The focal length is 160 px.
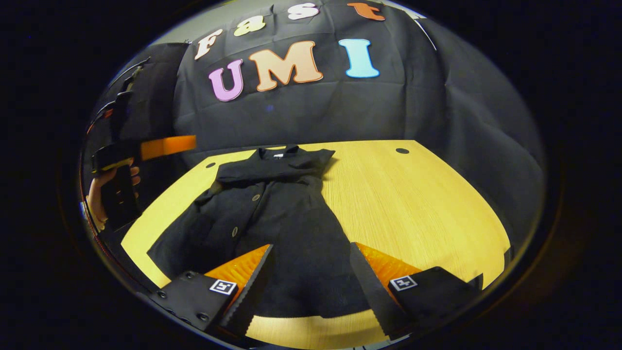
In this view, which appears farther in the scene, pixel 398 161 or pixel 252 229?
pixel 398 161

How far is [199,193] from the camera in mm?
412

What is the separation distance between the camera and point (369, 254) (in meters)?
0.115

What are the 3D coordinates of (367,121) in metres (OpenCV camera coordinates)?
(0.288, -0.373, 0.664)

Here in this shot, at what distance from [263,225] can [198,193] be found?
0.299m

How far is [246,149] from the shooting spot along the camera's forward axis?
88.1cm

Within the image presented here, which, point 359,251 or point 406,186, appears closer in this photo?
point 359,251

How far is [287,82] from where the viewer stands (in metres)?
0.620

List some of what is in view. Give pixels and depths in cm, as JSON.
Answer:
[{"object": "buttoned garment", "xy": [272, 218], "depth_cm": 28.9}, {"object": "yellow wooden table", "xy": [413, 204], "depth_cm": 26.5}]

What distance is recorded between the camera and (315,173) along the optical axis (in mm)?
387

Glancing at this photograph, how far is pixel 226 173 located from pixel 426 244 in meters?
0.482

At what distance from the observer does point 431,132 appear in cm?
61.1

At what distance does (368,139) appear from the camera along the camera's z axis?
0.716m

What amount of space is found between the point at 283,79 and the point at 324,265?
85.9 cm

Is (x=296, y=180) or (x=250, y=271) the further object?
(x=296, y=180)

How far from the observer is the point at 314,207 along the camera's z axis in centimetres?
29.7

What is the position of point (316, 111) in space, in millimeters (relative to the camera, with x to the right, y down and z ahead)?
(45, -430, 690)

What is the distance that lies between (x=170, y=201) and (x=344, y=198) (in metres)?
0.545
